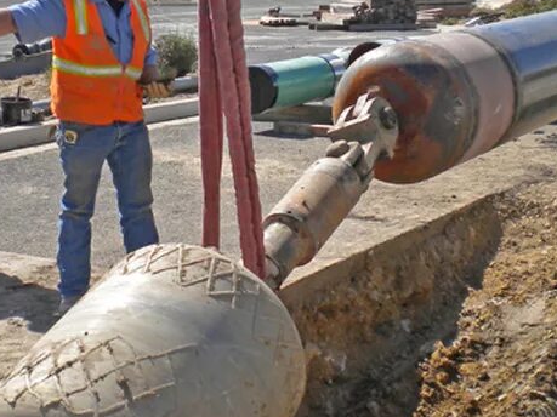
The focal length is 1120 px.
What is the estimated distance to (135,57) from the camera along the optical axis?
15.7ft

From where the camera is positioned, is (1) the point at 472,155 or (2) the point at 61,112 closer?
(1) the point at 472,155

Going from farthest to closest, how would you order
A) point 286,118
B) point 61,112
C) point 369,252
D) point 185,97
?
1. point 185,97
2. point 286,118
3. point 369,252
4. point 61,112

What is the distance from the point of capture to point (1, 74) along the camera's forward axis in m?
11.7

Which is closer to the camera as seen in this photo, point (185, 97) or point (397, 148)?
point (397, 148)

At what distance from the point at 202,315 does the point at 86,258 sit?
238cm

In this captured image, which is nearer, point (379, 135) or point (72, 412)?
point (72, 412)

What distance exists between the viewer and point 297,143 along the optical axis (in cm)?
954

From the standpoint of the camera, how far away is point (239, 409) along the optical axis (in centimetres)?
254

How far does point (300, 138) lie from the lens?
32.0 feet

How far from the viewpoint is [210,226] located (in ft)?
10.7

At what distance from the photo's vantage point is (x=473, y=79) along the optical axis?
3.80 m

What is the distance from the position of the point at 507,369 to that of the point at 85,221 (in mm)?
2105

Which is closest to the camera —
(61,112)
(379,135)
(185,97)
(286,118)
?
(379,135)

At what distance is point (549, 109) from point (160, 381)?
2.61m

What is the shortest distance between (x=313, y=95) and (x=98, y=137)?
520 centimetres

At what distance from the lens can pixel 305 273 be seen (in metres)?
5.47

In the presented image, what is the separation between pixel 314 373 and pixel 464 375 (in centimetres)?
76

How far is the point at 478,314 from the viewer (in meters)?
6.28

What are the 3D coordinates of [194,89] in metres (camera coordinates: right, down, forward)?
(-0.93, -1.32, 12.46)

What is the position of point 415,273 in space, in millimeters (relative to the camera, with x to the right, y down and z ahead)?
(777, 368, 6365)

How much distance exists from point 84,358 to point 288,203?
113 cm

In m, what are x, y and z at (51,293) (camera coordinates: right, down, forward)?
(-1.05, 0.40, 5.21)
